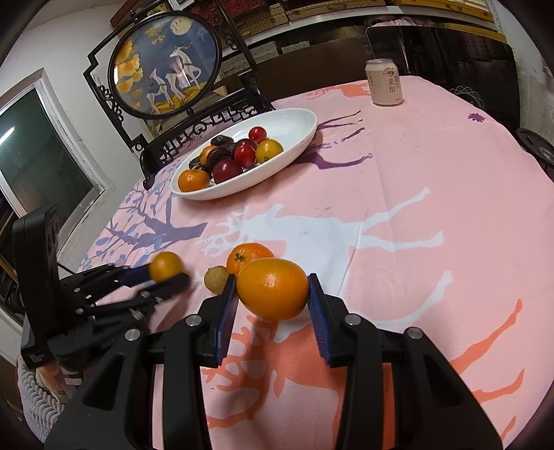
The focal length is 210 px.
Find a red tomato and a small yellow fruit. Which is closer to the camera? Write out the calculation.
Red tomato: pixel (245, 155), depth ≈ 26.2 cm
Small yellow fruit: pixel (216, 277), depth ≈ 16.3 cm
Compare the depths: 16.3 < 26.2
Closer to the camera: small yellow fruit
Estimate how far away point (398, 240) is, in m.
0.142
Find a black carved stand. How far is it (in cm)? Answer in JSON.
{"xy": [247, 102], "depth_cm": 48.1}
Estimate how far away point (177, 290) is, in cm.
16.8
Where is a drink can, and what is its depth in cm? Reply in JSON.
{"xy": [381, 72], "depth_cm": 26.8}
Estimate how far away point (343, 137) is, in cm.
27.4
